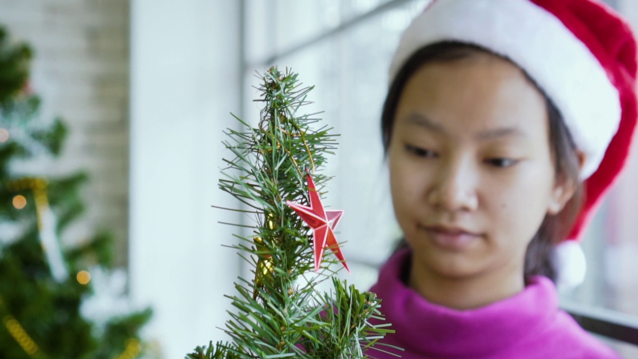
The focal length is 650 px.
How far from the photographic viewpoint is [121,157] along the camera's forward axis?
124 inches

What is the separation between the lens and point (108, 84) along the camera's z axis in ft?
10.3

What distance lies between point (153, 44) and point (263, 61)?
50 centimetres

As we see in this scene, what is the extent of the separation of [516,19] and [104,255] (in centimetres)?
186

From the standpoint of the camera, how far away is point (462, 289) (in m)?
0.74

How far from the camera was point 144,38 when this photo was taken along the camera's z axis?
2.92 m

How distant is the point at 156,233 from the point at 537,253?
7.78 ft

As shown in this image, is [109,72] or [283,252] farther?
[109,72]

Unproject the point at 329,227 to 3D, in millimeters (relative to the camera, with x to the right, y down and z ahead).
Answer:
(5, 25, 333)

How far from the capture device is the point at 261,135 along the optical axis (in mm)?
339

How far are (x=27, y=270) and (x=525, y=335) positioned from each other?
6.05ft

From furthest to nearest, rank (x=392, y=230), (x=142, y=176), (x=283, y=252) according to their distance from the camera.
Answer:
1. (x=142, y=176)
2. (x=392, y=230)
3. (x=283, y=252)

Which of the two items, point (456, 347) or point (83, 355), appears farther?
point (83, 355)

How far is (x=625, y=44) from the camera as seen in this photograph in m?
0.79

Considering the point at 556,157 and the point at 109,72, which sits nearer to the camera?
the point at 556,157

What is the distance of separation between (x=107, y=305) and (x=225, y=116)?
117 centimetres

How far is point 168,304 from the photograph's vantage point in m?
3.02

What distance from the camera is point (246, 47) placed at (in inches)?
121

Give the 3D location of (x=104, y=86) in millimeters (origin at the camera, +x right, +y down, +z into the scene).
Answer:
(-1029, -444, 3126)

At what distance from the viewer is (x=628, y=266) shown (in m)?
1.08

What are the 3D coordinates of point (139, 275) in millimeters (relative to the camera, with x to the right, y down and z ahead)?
(-819, 437, 2975)

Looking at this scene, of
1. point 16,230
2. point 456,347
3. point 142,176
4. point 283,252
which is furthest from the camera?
point 142,176

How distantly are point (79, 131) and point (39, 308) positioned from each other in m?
1.24
